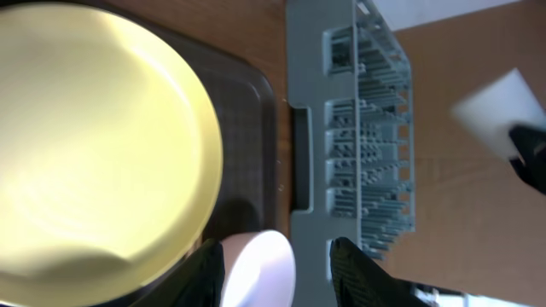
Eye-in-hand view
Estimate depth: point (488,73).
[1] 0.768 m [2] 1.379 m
1

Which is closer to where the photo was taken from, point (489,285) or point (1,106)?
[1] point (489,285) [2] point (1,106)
2

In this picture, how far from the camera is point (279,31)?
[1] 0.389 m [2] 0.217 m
1

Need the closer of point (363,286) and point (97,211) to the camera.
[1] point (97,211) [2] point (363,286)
2

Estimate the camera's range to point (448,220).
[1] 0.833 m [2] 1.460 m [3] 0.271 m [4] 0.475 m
1

